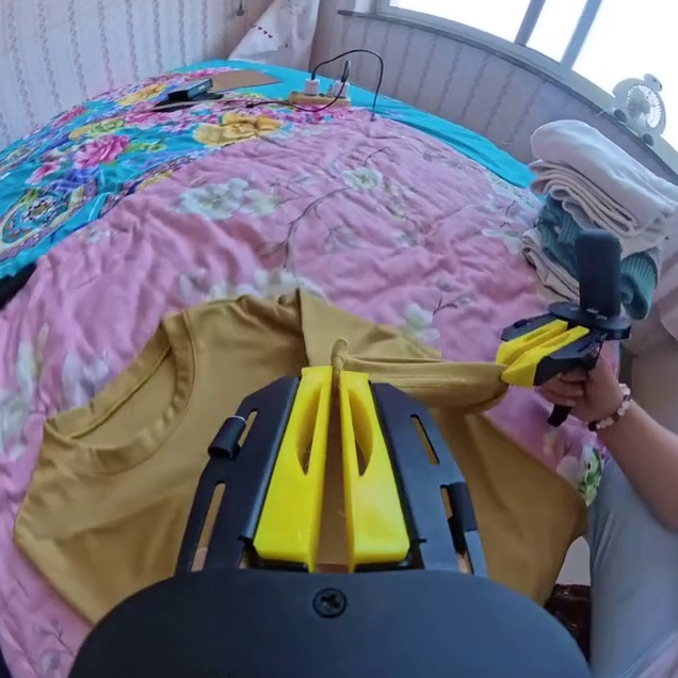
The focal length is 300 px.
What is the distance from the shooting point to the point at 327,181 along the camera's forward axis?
0.55 m

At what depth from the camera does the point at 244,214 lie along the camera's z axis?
458 millimetres

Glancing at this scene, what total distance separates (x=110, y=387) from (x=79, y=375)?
5.0 centimetres

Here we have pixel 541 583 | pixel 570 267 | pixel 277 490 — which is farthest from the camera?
pixel 570 267

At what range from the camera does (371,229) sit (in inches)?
19.56

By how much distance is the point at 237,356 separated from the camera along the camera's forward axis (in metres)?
0.34

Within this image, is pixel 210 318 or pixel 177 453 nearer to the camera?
pixel 177 453

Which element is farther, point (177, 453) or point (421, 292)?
point (421, 292)

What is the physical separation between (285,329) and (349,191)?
340mm

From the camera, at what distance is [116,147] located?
595mm

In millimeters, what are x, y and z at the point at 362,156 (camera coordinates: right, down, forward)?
(56, -439, 651)

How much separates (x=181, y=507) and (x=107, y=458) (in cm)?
10.0

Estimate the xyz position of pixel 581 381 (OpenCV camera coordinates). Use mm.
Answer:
(256, 38, 253)

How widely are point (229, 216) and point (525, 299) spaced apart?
52.2cm

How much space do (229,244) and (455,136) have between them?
87.2 centimetres

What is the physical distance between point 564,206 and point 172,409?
763mm

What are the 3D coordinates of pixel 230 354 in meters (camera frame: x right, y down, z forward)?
(-0.127, 0.017, 0.339)

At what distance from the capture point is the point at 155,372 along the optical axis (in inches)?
12.33

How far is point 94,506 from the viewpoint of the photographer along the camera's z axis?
21.7cm

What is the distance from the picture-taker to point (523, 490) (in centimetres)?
29.2

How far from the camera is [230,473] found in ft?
0.24

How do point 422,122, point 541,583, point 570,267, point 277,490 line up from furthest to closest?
point 422,122, point 570,267, point 541,583, point 277,490
